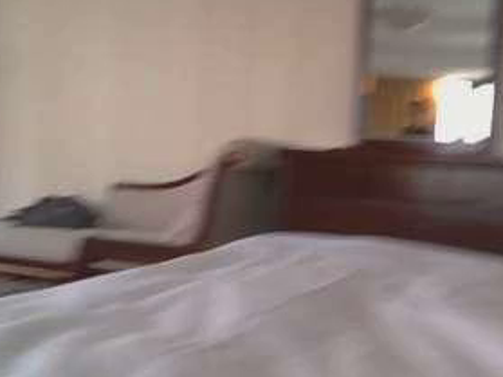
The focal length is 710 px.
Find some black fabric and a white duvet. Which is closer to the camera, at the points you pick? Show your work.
Black fabric: pixel (67, 213), depth ≈ 383.4 cm
White duvet: pixel (348, 367), depth ≈ 66.1 cm
Comparison: 66.1 < 383.4
Closer to the camera: white duvet
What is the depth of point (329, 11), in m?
3.571
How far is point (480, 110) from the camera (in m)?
3.387
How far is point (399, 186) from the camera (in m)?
3.099
